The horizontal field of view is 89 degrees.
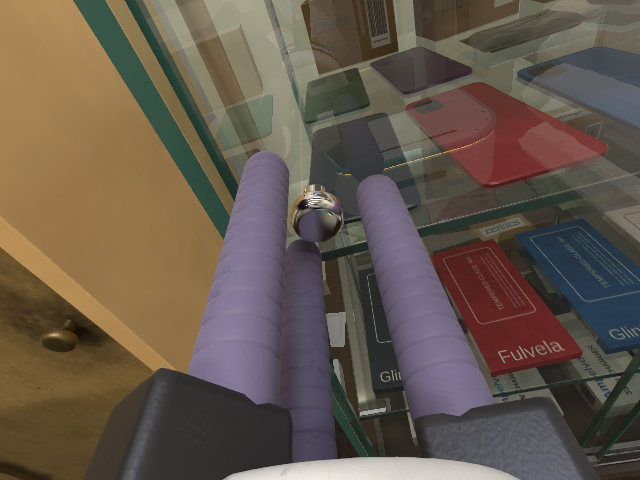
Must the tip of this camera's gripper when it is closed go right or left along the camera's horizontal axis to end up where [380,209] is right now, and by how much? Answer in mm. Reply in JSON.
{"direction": "right", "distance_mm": 22}

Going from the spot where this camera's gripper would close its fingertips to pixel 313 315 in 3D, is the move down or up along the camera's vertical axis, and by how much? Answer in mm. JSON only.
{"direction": "down", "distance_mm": 44}

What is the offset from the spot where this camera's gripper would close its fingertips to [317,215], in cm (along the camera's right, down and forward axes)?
(0.1, 0.7, -1.6)

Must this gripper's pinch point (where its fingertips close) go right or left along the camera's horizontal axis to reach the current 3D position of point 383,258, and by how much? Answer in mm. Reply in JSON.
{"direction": "right", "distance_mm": 20}

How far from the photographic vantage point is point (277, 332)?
65 millimetres

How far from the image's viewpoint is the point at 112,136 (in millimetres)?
263

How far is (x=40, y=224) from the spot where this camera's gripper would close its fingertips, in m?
0.17

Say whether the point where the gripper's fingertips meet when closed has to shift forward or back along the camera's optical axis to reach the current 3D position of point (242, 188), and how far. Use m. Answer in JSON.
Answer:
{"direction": "back", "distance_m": 0.039}

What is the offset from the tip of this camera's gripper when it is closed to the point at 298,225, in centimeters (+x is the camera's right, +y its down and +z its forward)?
(-0.6, 1.1, -1.3)

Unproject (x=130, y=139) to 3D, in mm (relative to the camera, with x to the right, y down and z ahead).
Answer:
(-167, -88, 285)

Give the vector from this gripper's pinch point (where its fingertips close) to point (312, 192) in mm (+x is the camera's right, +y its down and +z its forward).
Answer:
(-1, -2, -14)

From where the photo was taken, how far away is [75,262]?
0.20m

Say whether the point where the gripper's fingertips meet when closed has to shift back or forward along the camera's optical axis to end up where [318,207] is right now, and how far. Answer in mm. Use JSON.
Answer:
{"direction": "back", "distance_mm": 18}

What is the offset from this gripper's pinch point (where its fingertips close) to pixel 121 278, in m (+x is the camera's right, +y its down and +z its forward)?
(-0.142, 0.045, 0.095)

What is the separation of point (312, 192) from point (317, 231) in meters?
0.02

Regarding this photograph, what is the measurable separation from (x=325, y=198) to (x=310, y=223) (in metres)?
0.01

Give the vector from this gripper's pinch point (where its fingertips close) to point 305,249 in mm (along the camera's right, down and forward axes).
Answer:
(-4, 21, 1)

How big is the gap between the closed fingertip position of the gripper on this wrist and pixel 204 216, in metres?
0.28

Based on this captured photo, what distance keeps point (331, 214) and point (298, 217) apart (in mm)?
13

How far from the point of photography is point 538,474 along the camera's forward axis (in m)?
0.05
